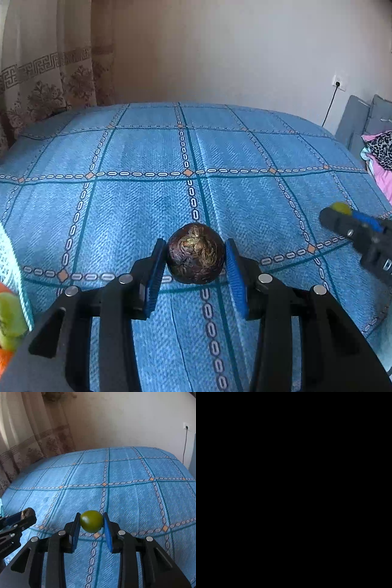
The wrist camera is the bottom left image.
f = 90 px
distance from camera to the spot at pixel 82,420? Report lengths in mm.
804
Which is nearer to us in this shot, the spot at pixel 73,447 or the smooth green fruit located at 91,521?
smooth green fruit located at 91,521
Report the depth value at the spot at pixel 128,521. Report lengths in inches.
6.1
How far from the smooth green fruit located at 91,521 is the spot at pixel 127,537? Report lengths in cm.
4.6
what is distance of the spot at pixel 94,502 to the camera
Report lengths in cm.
19.9
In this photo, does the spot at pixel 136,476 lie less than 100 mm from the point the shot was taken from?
No.
